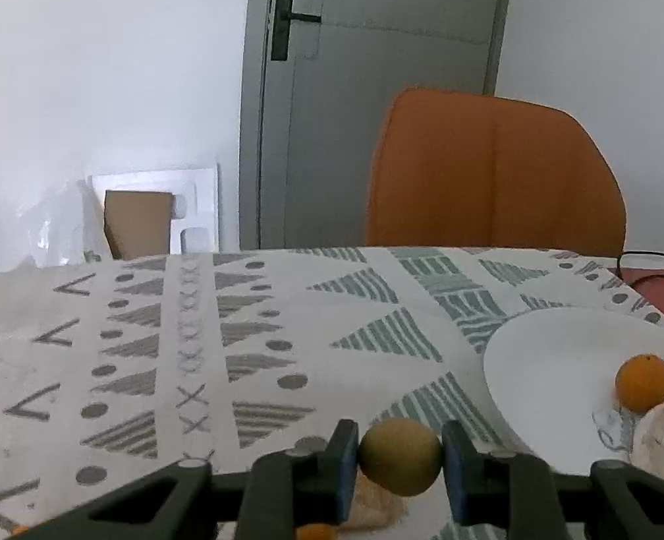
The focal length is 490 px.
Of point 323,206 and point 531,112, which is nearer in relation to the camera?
point 531,112

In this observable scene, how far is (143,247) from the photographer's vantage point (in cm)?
161.5

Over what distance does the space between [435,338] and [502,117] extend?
573mm

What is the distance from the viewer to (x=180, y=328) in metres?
0.363

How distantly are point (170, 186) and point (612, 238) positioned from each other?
136.5 centimetres

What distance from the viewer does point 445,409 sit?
0.288 meters

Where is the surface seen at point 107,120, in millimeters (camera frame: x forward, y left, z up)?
(1493, 772, 514)

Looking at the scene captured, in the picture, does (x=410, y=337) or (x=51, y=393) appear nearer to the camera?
(x=51, y=393)

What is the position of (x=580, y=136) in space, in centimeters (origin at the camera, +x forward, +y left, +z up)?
(78.3, -43.9, 25.2)

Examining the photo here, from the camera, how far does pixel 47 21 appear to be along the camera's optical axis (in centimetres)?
129.8

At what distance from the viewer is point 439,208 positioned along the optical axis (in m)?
0.736

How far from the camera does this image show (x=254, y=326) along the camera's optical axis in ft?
1.201

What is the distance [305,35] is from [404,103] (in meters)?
0.945

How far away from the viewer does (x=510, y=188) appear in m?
0.793

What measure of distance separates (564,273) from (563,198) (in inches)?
13.97

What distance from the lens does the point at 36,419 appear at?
25.9cm

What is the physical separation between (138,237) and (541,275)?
4.725ft

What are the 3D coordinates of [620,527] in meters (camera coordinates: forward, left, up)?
(0.061, -0.046, -0.041)

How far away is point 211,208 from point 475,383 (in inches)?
57.71

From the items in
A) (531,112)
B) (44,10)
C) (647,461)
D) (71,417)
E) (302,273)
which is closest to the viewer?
(647,461)

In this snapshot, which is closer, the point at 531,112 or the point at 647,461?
the point at 647,461

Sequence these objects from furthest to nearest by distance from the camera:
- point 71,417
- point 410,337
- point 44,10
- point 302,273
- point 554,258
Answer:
point 44,10
point 554,258
point 302,273
point 410,337
point 71,417

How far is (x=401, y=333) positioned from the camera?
0.367 metres
